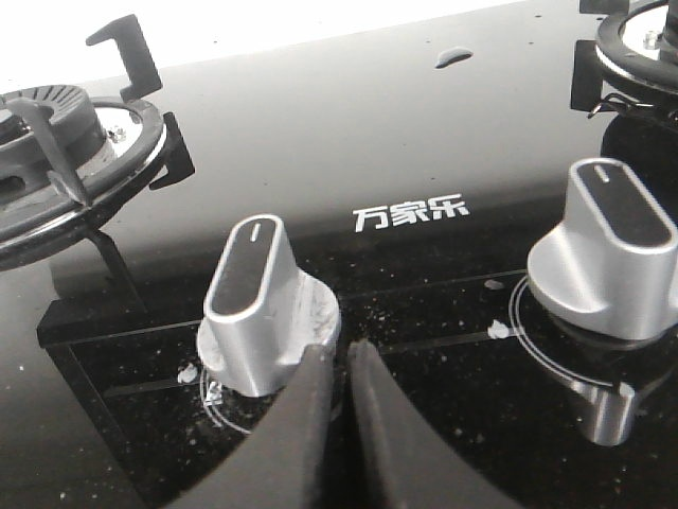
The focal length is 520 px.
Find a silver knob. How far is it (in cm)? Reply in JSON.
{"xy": [267, 310], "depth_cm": 13.5}
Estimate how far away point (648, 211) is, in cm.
12.9
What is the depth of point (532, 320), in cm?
16.2
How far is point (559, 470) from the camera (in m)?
0.125
